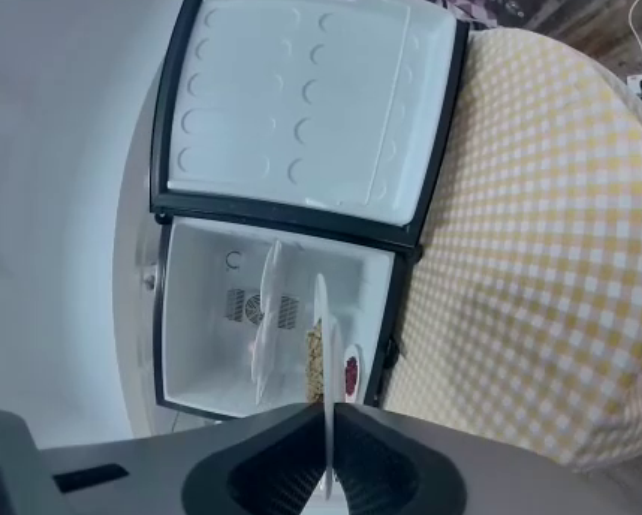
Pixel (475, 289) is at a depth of 238 millimeters.
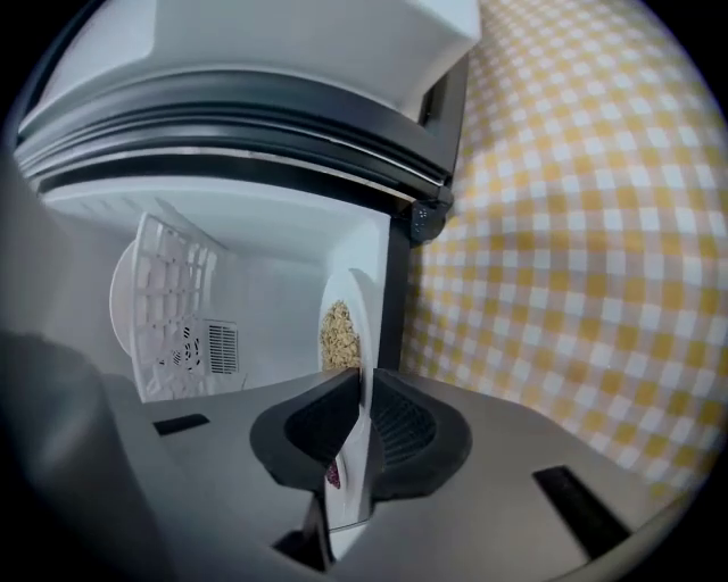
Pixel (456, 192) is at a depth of 123 millimeters.
